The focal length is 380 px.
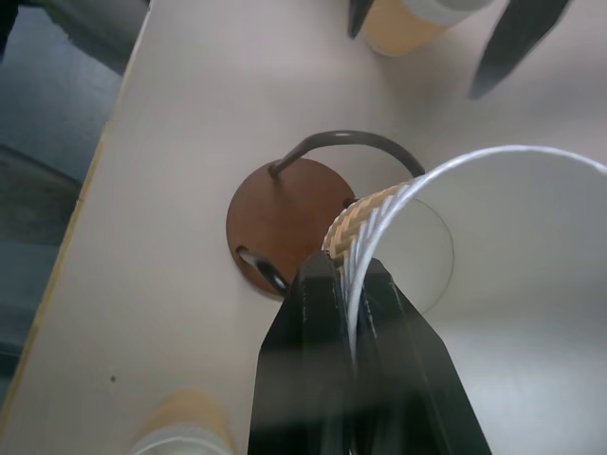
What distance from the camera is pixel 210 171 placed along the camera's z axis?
272mm

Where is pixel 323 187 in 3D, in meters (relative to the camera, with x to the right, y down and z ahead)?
(0.019, -0.031, 0.286)

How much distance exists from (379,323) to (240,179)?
225 millimetres

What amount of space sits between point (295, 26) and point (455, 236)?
9.14 inches

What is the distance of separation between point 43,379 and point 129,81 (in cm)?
21.4

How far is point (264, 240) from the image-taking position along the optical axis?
27.6cm

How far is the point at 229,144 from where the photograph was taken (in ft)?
0.90

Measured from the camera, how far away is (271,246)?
0.907ft

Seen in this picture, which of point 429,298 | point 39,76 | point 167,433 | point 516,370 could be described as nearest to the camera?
point 516,370

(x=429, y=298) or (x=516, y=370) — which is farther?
(x=429, y=298)

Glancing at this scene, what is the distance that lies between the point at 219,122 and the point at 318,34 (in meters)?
0.11

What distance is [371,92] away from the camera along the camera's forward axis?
11.84 inches

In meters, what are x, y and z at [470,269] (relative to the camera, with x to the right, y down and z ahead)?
(0.059, 0.014, 0.127)

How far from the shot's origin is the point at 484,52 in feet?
0.55

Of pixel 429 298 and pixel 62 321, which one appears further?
pixel 62 321

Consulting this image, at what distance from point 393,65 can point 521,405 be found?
273 mm

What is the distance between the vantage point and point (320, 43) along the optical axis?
0.29 metres

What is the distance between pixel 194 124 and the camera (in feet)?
0.89

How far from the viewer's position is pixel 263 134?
280mm

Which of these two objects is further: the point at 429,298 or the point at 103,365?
the point at 103,365

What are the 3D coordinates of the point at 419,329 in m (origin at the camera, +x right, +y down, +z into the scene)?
(0.021, 0.017, 0.064)

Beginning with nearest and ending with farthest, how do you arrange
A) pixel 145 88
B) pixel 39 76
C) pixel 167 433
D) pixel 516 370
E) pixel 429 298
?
1. pixel 516 370
2. pixel 429 298
3. pixel 167 433
4. pixel 145 88
5. pixel 39 76

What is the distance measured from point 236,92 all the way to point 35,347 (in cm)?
22.6
